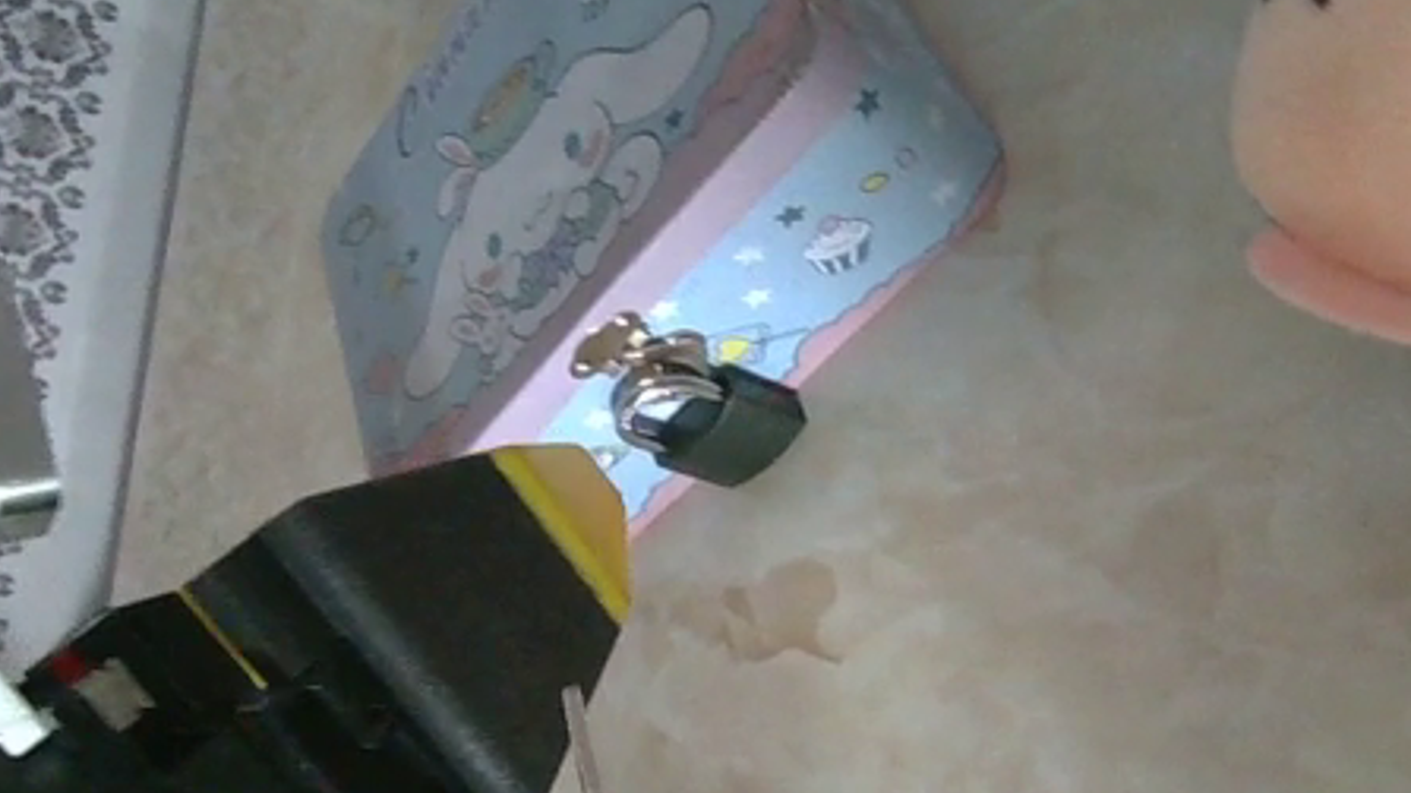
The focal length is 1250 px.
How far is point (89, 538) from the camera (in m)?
0.77
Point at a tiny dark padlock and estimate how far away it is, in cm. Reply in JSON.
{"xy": [714, 421], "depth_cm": 31.7}
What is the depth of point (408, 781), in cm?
18.8
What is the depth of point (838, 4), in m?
0.26
